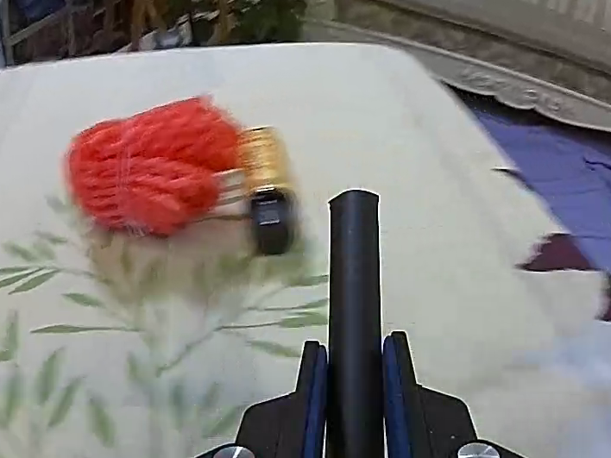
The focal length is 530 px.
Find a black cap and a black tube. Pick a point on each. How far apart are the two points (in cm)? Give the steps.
Black cap: at (271, 199), depth ~ 23.0 cm
Black tube: at (353, 303), depth ~ 12.7 cm
Gap across the image ~ 4.7 cm
Depth gap = 23.0 - 12.7 = 10.3 cm
Straight-line distance = sqrt(gap across the image**2 + depth gap**2) = sqrt(4.7**2 + 10.3**2) = 11.3 cm
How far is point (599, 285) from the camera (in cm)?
23.9
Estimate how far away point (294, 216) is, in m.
0.251
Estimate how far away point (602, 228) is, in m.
1.309
